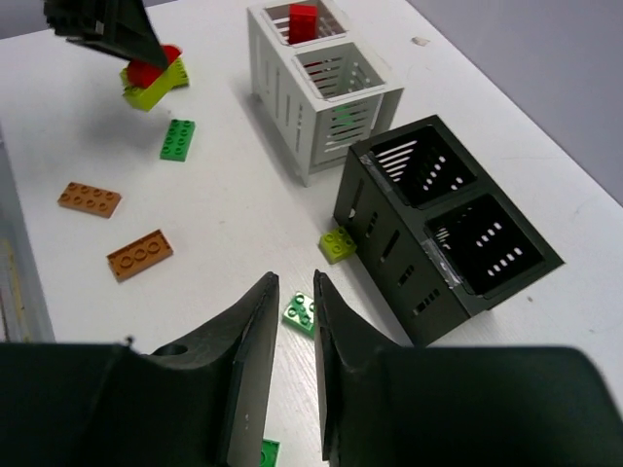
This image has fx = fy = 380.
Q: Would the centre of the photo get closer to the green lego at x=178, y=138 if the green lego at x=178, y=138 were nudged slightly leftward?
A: no
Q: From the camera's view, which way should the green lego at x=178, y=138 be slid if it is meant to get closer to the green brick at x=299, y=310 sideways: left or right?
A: right
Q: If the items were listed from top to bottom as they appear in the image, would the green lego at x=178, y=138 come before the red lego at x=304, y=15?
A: no
